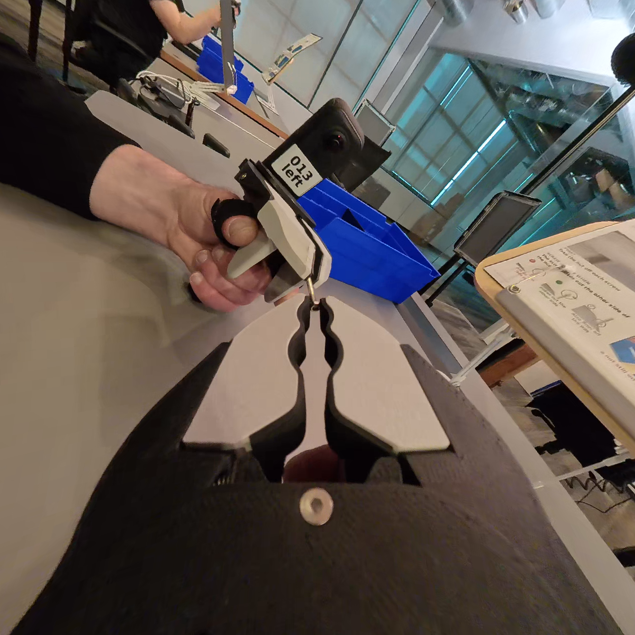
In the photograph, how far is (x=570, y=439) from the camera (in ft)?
5.400

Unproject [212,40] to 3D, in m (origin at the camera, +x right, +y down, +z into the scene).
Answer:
(-0.595, -1.581, 1.537)

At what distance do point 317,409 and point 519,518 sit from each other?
22.1 cm

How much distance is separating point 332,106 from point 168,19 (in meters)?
2.009

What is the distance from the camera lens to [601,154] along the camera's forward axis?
3.397 metres

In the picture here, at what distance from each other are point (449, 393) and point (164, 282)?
0.266 metres

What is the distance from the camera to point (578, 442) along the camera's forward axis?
1.608 m

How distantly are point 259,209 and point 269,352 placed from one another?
0.113 meters

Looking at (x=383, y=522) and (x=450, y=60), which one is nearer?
(x=383, y=522)

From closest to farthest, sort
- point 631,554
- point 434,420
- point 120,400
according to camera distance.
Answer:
point 434,420
point 120,400
point 631,554

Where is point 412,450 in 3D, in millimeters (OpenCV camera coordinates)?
(22, 31, 64)

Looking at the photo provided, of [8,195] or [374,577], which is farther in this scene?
[8,195]

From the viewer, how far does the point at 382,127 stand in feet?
5.544

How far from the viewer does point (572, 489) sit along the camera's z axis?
2346mm

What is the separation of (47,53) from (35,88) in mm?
3198

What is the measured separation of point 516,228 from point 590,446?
1406 mm

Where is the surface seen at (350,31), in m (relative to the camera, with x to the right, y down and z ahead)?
(0.471, -4.144, 3.910)

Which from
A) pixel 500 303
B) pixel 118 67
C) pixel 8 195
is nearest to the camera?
pixel 8 195

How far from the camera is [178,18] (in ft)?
4.678

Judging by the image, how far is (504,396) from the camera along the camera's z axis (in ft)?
9.335

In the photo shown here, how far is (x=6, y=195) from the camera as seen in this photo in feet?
0.743

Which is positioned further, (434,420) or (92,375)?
(92,375)

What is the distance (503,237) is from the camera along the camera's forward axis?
1.103 meters
